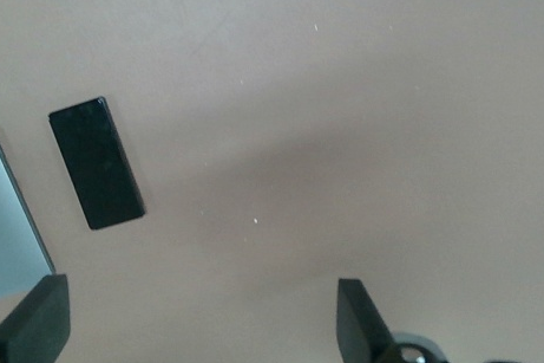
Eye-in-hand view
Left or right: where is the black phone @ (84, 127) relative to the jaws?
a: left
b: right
a

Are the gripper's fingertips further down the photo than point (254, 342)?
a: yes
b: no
b

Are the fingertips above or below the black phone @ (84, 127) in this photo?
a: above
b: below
b

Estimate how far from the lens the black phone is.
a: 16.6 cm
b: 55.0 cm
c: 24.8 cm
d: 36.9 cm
b

